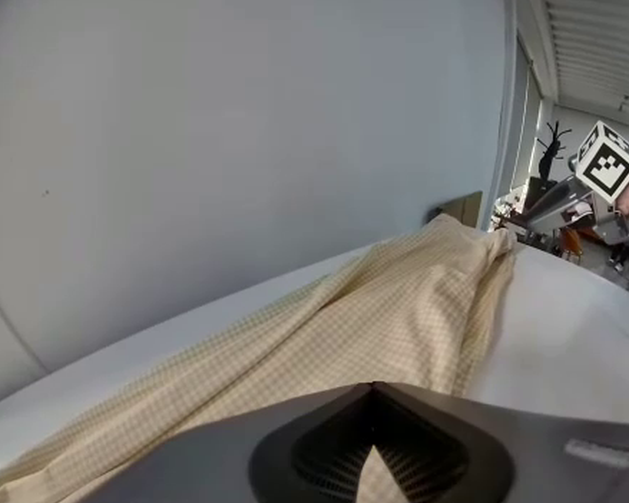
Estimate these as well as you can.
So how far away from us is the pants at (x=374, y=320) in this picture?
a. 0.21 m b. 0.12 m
a
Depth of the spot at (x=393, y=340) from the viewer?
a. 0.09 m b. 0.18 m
b
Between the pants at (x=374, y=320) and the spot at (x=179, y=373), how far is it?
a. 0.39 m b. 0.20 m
b
